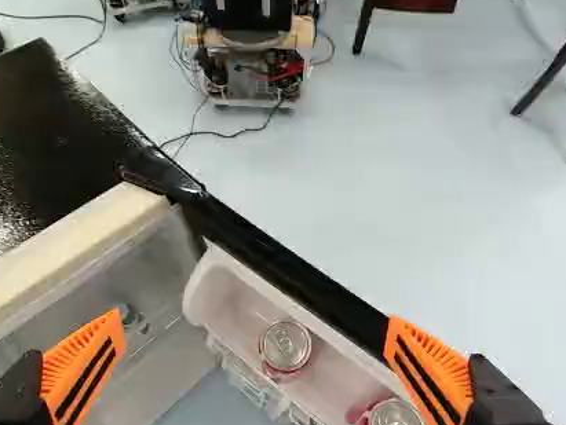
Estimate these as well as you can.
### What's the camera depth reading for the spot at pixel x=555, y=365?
1.04 m

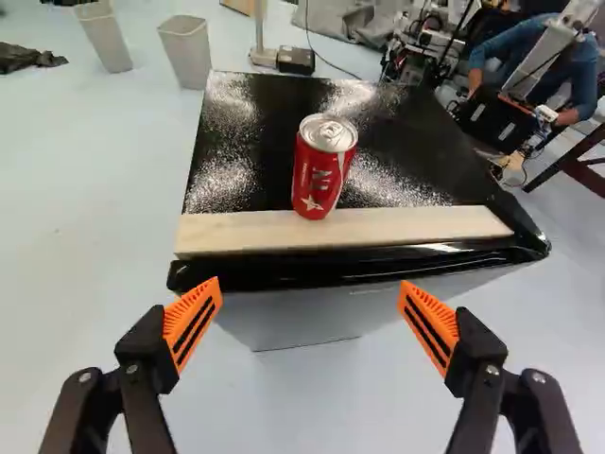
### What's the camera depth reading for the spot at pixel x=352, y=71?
2.25 m

